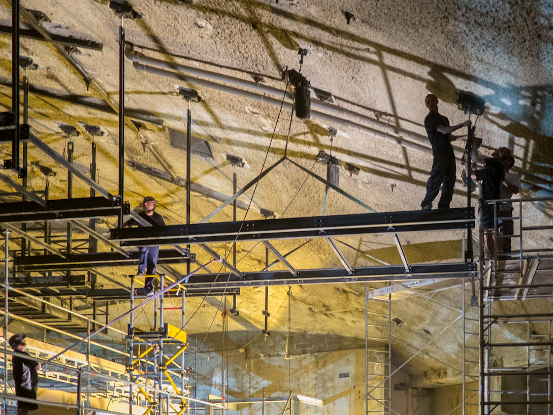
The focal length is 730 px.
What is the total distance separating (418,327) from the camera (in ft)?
53.8

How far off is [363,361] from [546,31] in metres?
14.4

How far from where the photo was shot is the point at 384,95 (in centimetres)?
780

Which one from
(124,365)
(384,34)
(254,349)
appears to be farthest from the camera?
(254,349)

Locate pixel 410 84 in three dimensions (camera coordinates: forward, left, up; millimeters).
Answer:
(7391, -1374, 1270)

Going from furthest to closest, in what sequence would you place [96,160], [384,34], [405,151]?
[96,160] → [405,151] → [384,34]

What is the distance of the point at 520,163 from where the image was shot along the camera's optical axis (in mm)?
8038

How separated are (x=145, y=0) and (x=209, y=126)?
9.80ft

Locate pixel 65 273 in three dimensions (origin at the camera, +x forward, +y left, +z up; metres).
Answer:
(16.60, 4.71, -1.48)

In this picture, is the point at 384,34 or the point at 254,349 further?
the point at 254,349

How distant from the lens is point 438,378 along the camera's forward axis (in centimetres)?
1793

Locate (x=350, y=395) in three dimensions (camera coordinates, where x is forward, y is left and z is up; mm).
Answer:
(19036, -1944, -4953)

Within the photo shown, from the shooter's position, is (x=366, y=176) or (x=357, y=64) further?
(x=366, y=176)

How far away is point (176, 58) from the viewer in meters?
8.90

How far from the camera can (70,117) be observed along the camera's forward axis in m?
11.7

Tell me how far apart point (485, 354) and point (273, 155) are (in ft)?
13.7

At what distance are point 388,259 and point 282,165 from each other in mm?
3478

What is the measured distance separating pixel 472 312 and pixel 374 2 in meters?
8.95

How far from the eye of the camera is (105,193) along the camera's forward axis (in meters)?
8.21

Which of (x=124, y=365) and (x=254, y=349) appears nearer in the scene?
(x=124, y=365)

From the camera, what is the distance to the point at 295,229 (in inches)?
311

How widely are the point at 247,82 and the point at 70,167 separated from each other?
88.4 inches

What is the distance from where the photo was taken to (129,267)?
17918 mm
